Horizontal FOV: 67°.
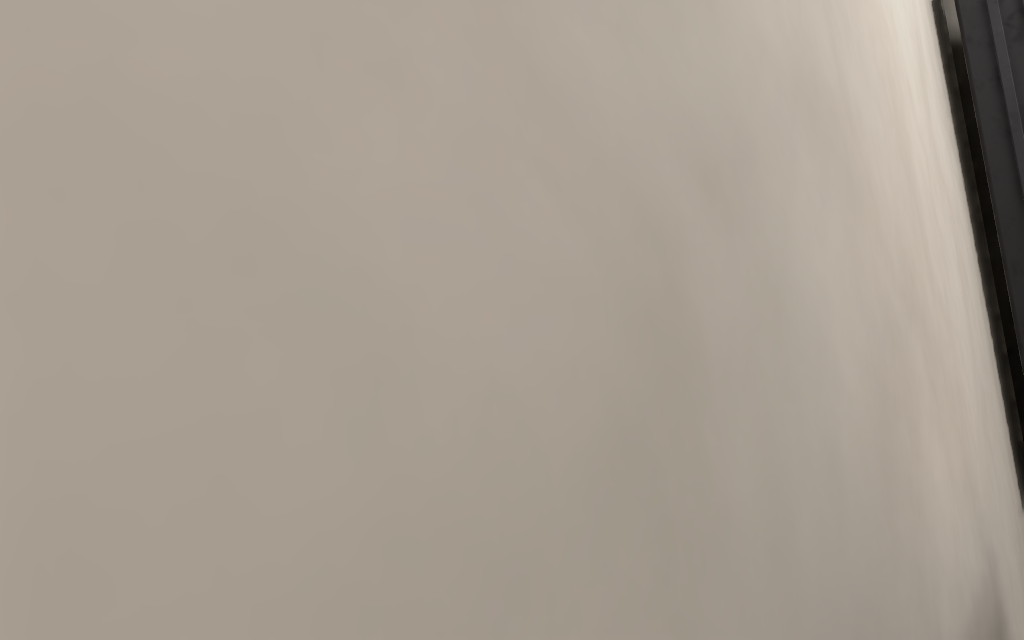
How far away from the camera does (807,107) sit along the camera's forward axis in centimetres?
51.6

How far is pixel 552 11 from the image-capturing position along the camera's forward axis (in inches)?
9.21

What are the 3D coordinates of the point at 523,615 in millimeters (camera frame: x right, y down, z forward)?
(3, 67, 176)

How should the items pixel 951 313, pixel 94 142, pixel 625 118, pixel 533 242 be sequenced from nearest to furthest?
pixel 94 142 < pixel 533 242 < pixel 625 118 < pixel 951 313

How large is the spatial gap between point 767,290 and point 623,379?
0.554 feet

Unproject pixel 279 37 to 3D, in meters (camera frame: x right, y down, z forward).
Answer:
(-0.043, -0.052, 0.142)

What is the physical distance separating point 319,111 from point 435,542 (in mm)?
88

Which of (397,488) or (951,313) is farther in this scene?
(951,313)

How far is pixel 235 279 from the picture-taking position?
0.126 metres

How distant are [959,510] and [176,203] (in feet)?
3.041

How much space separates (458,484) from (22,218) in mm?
95

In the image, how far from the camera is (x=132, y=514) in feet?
0.350

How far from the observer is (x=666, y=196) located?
286mm

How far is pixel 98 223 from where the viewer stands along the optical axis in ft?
0.358

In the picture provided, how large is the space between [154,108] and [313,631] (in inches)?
3.45

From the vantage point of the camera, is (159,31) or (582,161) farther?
(582,161)

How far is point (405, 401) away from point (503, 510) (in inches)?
1.54

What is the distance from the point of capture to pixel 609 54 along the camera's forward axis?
26.4 cm

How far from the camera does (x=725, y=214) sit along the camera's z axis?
0.339 metres

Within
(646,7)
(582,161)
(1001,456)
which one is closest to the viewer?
(582,161)

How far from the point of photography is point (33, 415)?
9.8 cm

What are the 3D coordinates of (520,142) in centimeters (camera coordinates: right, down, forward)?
(0.2, -4.7, 20.7)

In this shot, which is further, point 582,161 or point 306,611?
point 582,161
